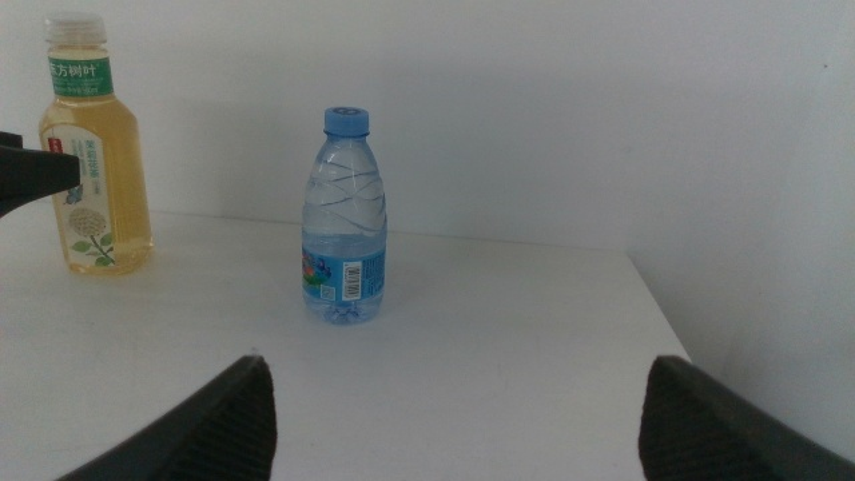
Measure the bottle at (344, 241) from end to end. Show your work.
True size ≈ 16.8 cm
Opposite edges: (344, 107), (344, 324)
Size in pixels = 324 − 107 = 217 px
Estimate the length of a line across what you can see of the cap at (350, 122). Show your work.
True size ≈ 3.0 cm
Opposite edges: (325, 122), (368, 122)
Size in pixels = 368 − 325 = 43 px
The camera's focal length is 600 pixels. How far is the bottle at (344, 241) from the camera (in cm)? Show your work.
Depth = focal length × true size / size in pixels = 600 × 16.8 / 217 = 46.5 cm
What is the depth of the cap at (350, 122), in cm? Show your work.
Depth = focal length × true size / size in pixels = 600 × 3.0 / 43 = 41.9 cm
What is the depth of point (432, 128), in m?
0.612
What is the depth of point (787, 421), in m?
0.571
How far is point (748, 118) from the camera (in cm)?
59.6
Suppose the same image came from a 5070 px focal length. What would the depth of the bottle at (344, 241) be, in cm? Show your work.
Depth = focal length × true size / size in pixels = 5070 × 16.8 / 217 = 392.5 cm
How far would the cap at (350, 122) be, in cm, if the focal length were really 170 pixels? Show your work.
Depth = focal length × true size / size in pixels = 170 × 3.0 / 43 = 11.9 cm
